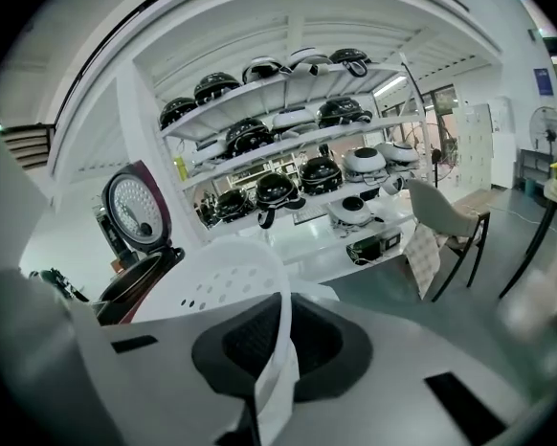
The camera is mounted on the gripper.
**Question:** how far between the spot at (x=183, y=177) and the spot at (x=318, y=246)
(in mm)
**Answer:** Approx. 1180 millimetres.

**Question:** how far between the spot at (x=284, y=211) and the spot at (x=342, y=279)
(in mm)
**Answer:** Approx. 811 millimetres.

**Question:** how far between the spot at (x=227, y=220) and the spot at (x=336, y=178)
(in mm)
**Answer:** Approx. 919 millimetres.

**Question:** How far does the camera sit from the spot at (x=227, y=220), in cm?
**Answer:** Approx. 117.7 centimetres.

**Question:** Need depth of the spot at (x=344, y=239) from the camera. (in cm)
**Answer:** Approx. 110.4 centimetres.

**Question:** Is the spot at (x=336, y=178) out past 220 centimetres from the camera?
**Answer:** No.

